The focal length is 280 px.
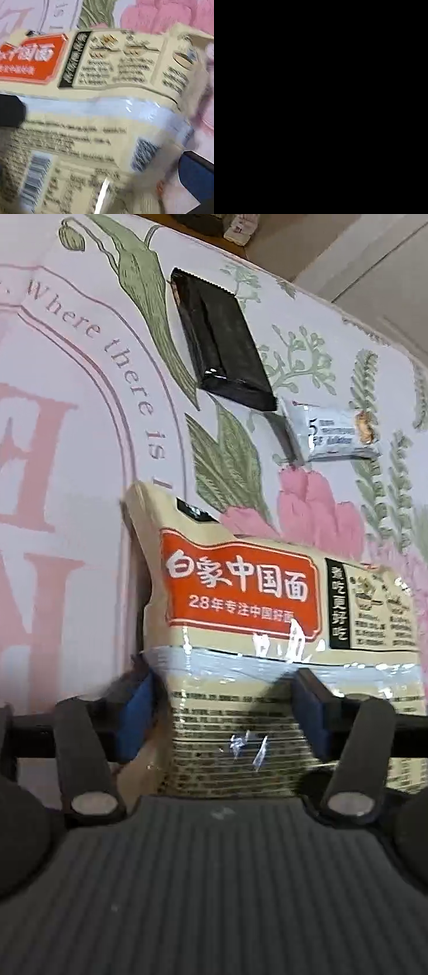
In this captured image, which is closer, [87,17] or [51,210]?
[51,210]

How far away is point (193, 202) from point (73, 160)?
2.70 inches

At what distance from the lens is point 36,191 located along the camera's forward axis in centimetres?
13.3

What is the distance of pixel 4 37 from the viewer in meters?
0.287

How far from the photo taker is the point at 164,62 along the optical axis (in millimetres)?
137

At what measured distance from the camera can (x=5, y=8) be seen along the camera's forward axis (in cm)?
31.8

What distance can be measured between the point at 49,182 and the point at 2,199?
0.033m

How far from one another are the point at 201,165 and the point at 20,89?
0.388 ft

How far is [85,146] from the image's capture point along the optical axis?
130 mm

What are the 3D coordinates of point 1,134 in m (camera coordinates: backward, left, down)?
(-0.159, 0.061, 0.017)

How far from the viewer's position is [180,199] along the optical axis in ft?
0.479

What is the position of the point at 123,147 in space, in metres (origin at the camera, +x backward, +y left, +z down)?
(-0.124, -0.007, 0.018)

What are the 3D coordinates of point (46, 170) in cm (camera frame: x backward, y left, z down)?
(-13.4, 2.9, 3.1)

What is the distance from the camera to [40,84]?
0.550 ft

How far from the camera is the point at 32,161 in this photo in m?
0.140

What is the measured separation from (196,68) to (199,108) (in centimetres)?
3.6

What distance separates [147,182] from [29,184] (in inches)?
2.27

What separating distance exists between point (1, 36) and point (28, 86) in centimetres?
15.1

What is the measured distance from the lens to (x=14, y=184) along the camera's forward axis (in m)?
0.139
